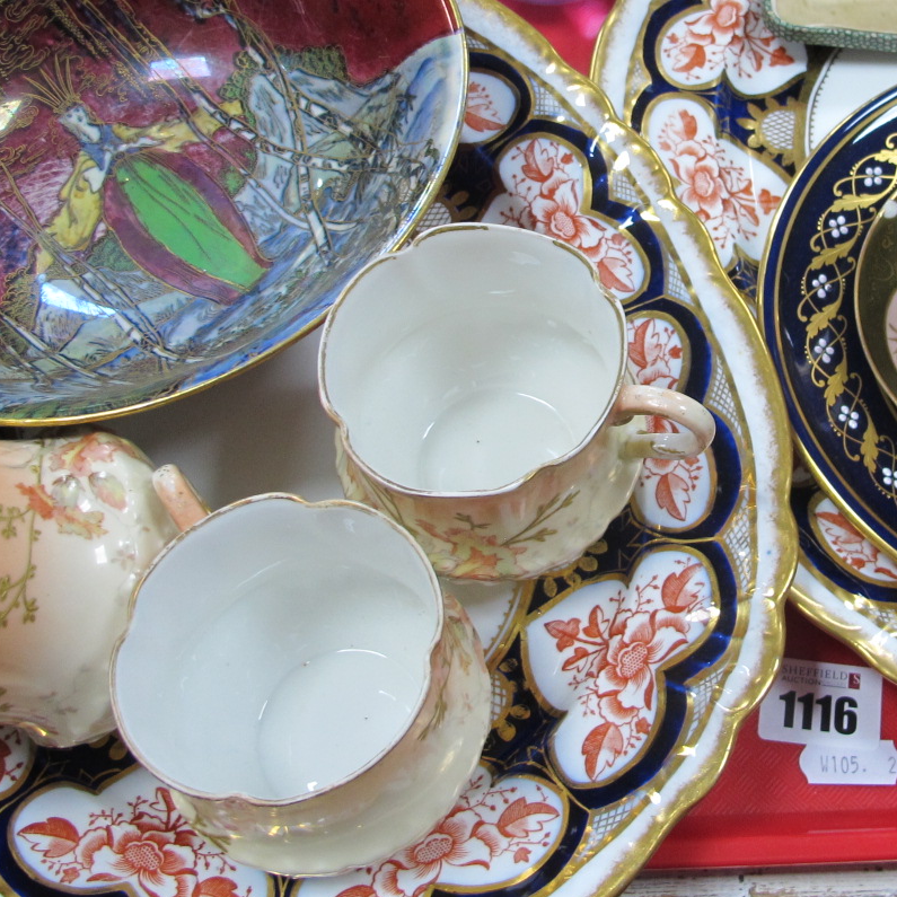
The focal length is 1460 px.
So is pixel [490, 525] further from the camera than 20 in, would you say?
No.

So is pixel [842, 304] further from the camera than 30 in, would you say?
No.

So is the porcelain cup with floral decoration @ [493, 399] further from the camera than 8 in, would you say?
Yes.

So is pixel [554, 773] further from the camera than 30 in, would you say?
No.

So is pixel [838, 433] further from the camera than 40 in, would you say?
No.

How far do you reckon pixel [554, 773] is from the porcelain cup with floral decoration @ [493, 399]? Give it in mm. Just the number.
98

